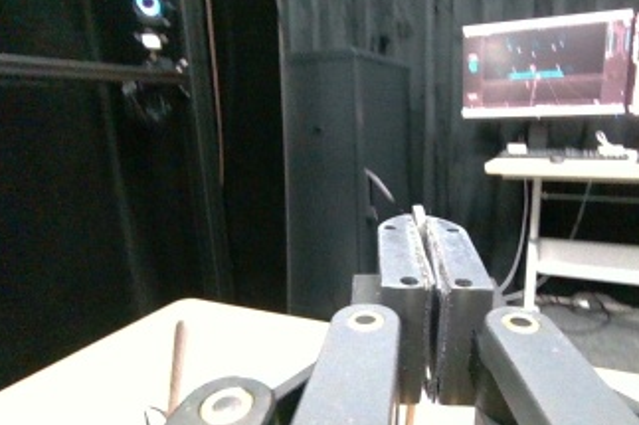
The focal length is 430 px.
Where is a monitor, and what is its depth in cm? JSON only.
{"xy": [547, 64], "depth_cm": 160.5}
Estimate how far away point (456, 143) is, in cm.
203.6
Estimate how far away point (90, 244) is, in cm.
123.7
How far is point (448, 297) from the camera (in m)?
0.08
